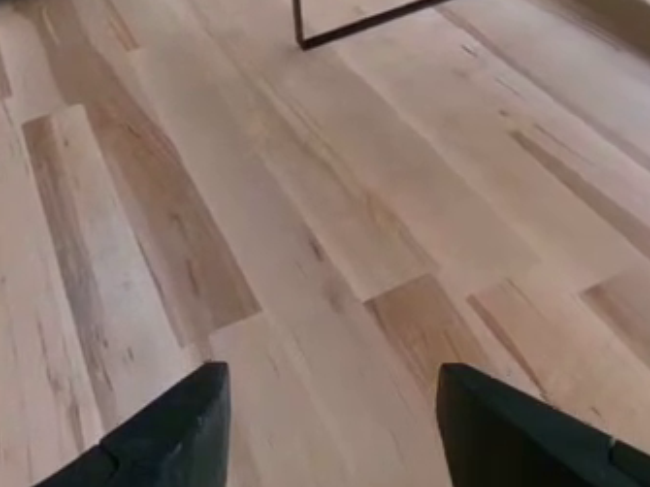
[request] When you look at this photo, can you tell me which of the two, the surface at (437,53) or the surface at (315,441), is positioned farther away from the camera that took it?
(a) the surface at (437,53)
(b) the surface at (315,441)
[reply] a
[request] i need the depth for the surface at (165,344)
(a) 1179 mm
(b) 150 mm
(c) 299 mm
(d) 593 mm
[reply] c
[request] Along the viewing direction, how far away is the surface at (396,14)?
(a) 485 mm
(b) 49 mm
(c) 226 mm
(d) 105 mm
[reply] a
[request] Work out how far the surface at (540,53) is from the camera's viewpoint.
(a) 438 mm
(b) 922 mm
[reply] a
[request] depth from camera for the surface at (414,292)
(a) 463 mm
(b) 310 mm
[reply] b
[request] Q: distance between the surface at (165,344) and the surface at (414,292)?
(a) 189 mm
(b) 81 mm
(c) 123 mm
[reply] c
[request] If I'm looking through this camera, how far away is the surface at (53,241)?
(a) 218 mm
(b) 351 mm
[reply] b
